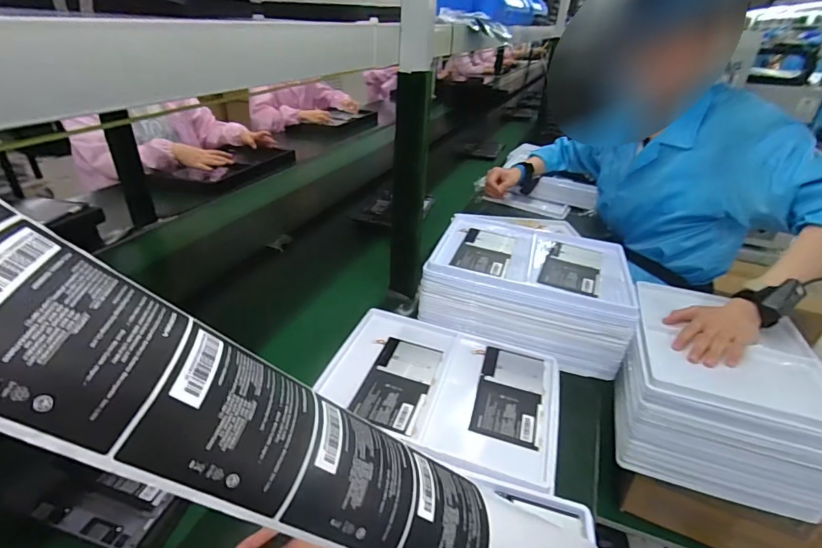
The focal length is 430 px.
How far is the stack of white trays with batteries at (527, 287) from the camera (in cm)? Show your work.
Opposite edges: (422, 269), (638, 318)
Real size ≈ 39.9 cm
Apparent size = √((638 − 422)² + (318 − 269)²) = 221 px
Depth = focal length × real size ÷ apparent size = 430 × 39.9 ÷ 221 = 77.6 cm
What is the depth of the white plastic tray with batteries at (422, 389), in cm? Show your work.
Opposite edges: (314, 383), (557, 454)
Real size ≈ 36.7 cm
Apparent size = √((557 − 314)² + (454 − 383)²) = 253 px
Depth = focal length × real size ÷ apparent size = 430 × 36.7 ÷ 253 = 62.4 cm
